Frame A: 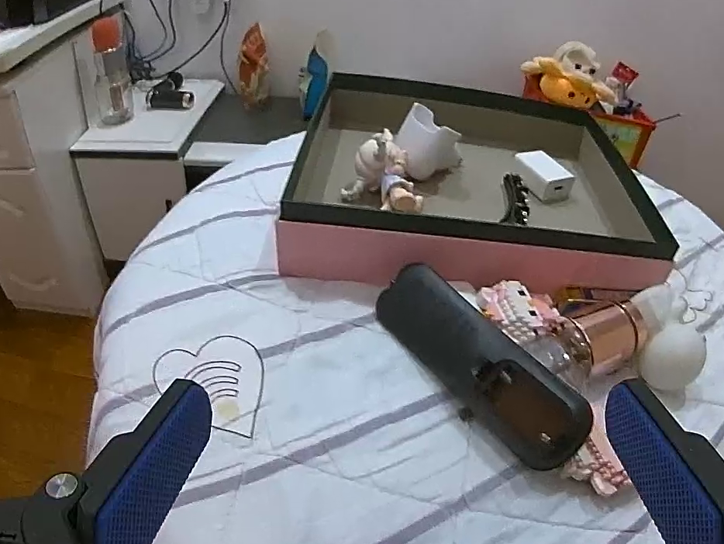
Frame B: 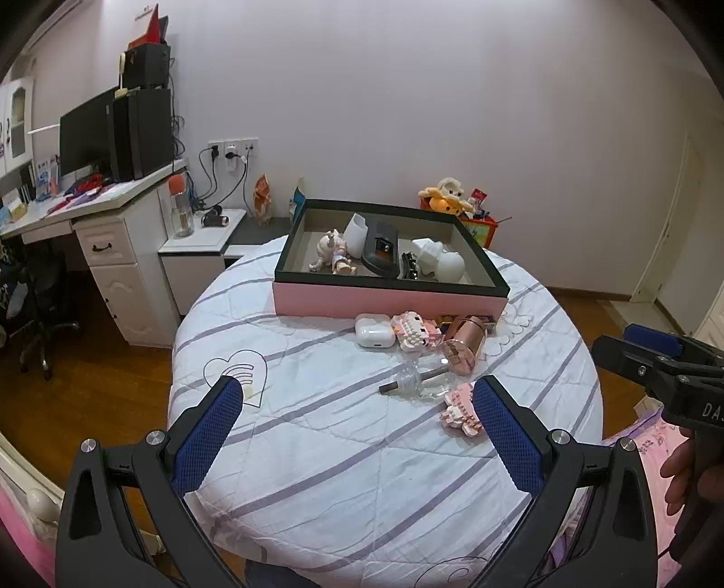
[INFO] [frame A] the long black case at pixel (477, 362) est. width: 2 inches
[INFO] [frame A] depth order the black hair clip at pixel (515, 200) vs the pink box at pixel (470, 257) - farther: The black hair clip
